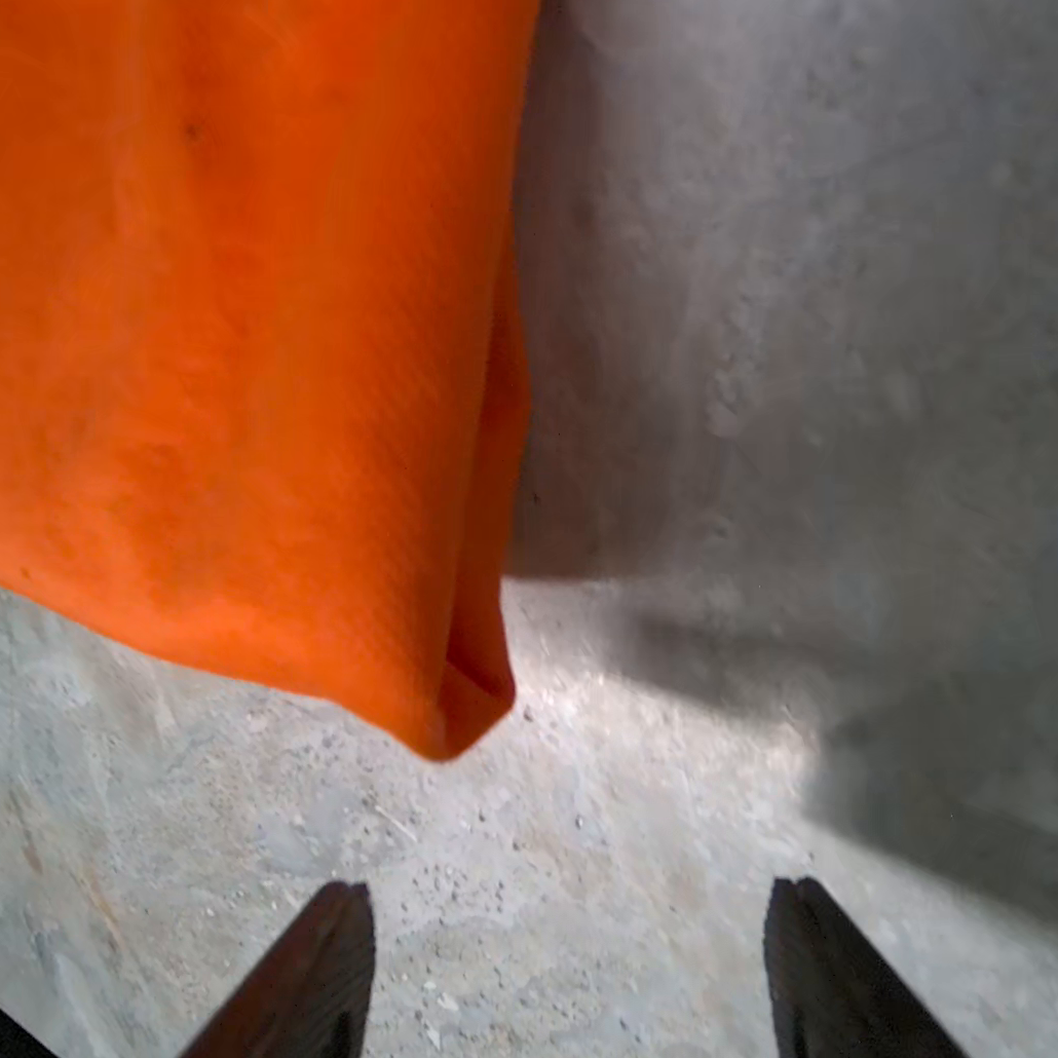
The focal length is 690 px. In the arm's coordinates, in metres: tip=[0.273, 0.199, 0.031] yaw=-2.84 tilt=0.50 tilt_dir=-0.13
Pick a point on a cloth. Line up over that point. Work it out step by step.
Cloth: pixel (118, 161)
Where the gripper would land: (631, 797)
Gap right in the picture ≈ -0.091 m
Gap up in the picture ≈ 0.098 m
Picture right, in the arm's axes = (cos(yaw), sin(yaw)) = (cos(-2.84), sin(-2.84)) = (-0.955, -0.297)
Picture up, in the arm's axes = (-sin(yaw), cos(yaw)) = (0.297, -0.955)
Move = gap right × picture right + gap up × picture up = -0.091 × (-0.955, -0.297) + 0.098 × (0.297, -0.955) = (0.116, -0.067) m
Goal = tip + move = (0.273, 0.199) + (0.116, -0.067) = (0.389, 0.132) m
Length of the move = √(0.116² + (-0.067)²) = 0.134 m
Lined up already (within 0.02 m)? 0.134 ≥ 0.02, so no
